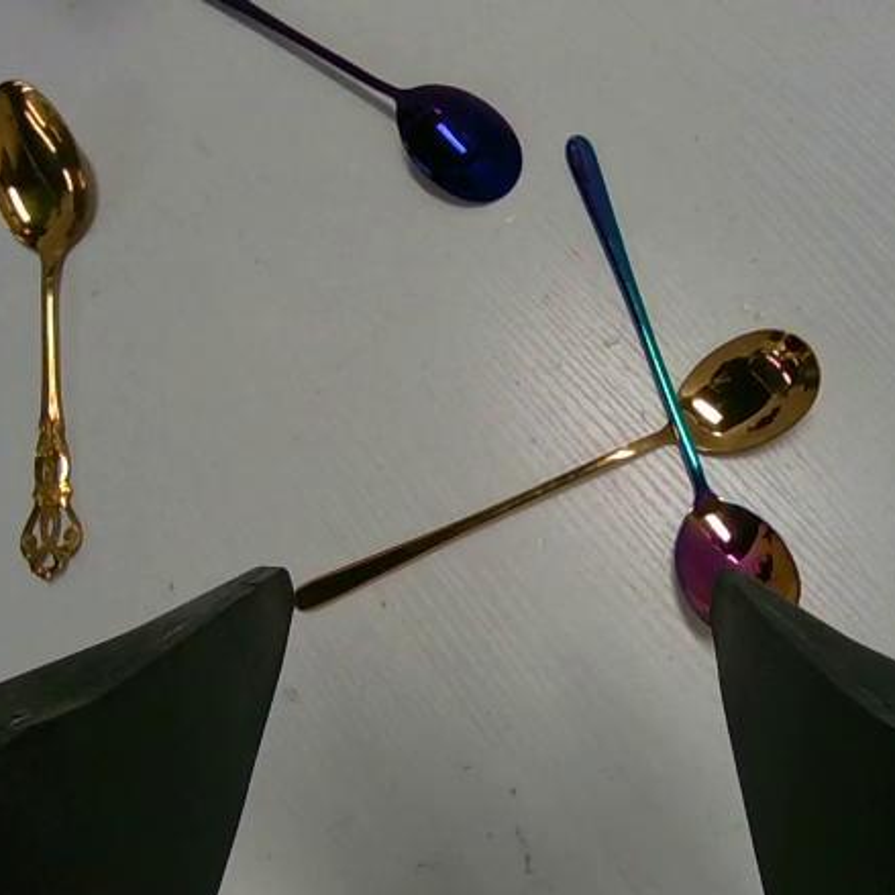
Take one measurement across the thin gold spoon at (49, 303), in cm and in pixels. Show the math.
True span ≈ 19.4 cm
Edges: (29, 86), (73, 557)
Apparent span = √((73 - 29)² + (557 - 86)²) = 473 px
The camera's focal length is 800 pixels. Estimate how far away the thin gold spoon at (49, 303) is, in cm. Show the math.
Distance = focal length · true span / apparent span = 800 · 19.4 / 473 = 32.8 cm
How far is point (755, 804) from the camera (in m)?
0.123
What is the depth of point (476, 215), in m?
0.323
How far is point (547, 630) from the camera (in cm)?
29.2
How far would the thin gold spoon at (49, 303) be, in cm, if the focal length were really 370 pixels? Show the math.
Distance = focal length · true span / apparent span = 370 · 19.4 / 473 = 15.2 cm
